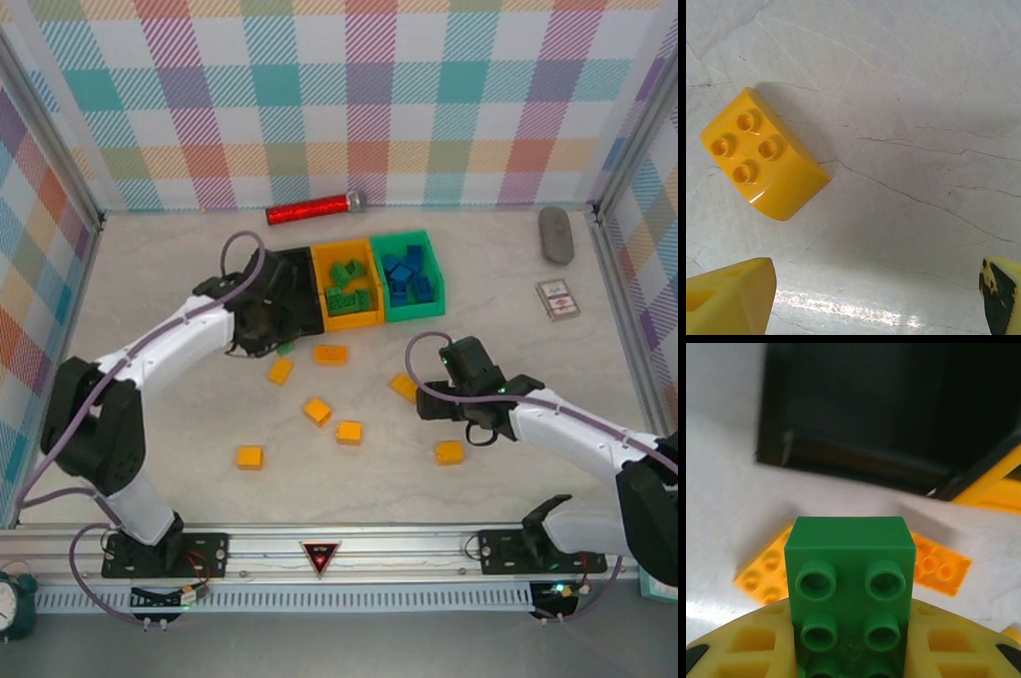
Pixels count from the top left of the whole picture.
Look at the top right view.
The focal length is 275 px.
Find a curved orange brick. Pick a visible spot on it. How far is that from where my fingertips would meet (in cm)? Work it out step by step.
Where the fingertips would meet: pixel (877, 271), depth ≈ 9.3 cm
Curved orange brick: pixel (764, 164), depth ≈ 11.9 cm
Ahead = object depth − fingertip depth = 11.9 − 9.3 = 2.6 cm
Right of the fingertips ≈ -4.9 cm
Down from the fingertips ≈ -3.7 cm
Distance = √(ahead² + right² + down²) = √(2.6² + (-4.9)² + (-3.7)²) = 6.7 cm
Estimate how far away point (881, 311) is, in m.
0.129
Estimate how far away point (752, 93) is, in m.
0.131
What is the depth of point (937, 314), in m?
0.126
